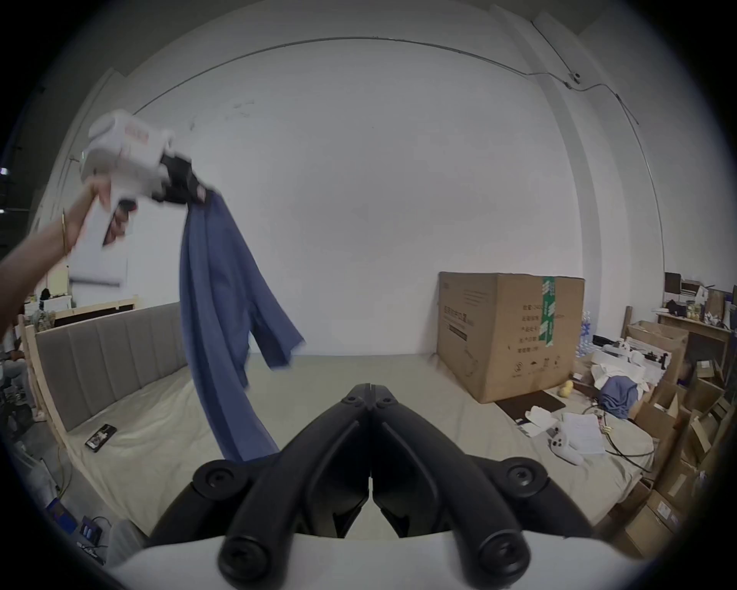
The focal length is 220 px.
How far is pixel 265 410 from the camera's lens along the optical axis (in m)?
0.655

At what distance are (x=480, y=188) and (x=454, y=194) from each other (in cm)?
20.2

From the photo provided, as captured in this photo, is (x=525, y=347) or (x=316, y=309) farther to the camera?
(x=316, y=309)

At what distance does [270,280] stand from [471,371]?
46.15 inches

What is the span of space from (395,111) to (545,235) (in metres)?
1.374

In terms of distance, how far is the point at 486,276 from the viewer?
73.0 cm

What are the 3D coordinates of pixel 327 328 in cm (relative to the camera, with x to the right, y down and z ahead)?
(-23.9, 19.6, 126.5)

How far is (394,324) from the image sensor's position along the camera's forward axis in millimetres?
1278

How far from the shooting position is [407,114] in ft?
3.681

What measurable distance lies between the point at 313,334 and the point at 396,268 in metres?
0.627

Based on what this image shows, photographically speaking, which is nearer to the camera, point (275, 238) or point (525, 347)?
point (525, 347)

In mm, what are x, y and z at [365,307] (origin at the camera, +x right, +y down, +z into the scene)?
(-17, 70, 1263)

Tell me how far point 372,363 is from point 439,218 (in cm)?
92.1

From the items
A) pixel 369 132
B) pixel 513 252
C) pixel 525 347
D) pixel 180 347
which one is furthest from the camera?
pixel 513 252

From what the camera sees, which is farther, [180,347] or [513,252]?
[513,252]

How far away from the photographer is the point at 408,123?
113.2cm

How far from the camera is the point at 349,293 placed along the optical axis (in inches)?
49.29

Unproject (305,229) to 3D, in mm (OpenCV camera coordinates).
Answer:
(-364, -384, 1206)

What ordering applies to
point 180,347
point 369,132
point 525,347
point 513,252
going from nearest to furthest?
point 525,347 → point 180,347 → point 369,132 → point 513,252

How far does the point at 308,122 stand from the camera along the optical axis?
1.123 metres

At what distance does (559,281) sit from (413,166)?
102.0cm

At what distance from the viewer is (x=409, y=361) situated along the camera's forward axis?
1.166m

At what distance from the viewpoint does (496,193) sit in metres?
1.190
